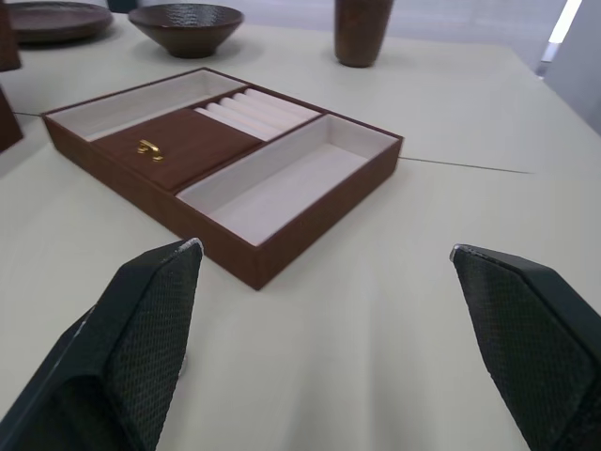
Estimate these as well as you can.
depth of the spot at pixel <581, 20>	25.7 in
the spot at pixel <455, 175> minus the spot at pixel <162, 339> depth	8.9 in
depth to the spot at pixel <226, 259>	7.9 in
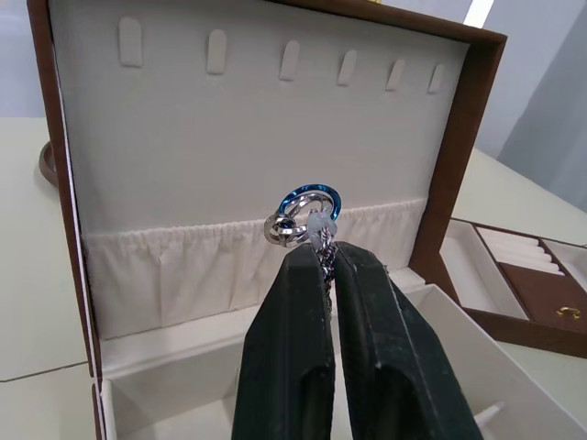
depth of the spot at pixel <348, 290>	3.0 in
the spot at pixel <152, 175> minus the spot at pixel <373, 335> depth	3.6 in
depth to the spot at pixel <18, 417>	7.9 in
